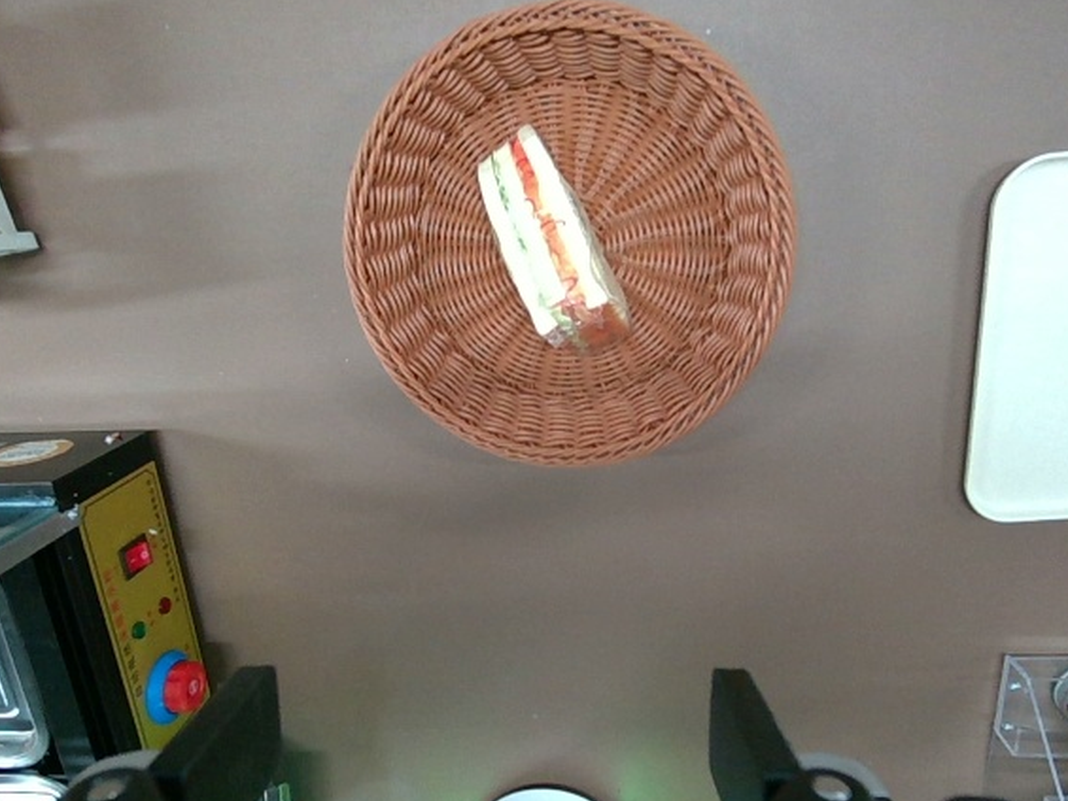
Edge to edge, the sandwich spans 2.2 inches.
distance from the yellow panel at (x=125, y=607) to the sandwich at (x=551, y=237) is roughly 17.2 inches
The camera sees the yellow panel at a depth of 22.3 inches.
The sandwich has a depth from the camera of 17.1 inches.
